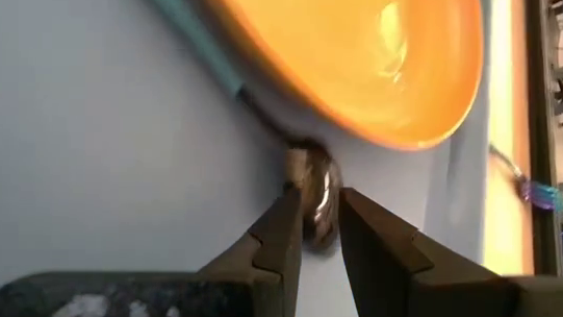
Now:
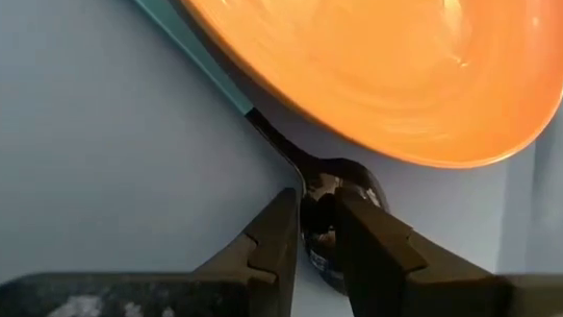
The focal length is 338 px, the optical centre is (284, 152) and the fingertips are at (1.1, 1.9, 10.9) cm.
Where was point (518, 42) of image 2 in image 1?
[444, 57]
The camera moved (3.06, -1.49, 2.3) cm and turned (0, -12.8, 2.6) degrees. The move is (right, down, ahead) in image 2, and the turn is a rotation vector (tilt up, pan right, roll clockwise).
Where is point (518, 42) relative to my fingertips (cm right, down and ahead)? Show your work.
In image 1: (444, 57)
Lens distortion: small, but the point shifts too little to triangulate reliably
Depth ≈ 18.8 cm
Right of the camera ≈ 13.2 cm
Down from the camera ≈ -6.2 cm
Offset = (right, down, depth) - fingertips = (13.2, -6.2, 18.8) - (1.1, 1.9, 10.9) = (12.1, -8.1, 7.9) cm
Is that point where the fingertips would close? no
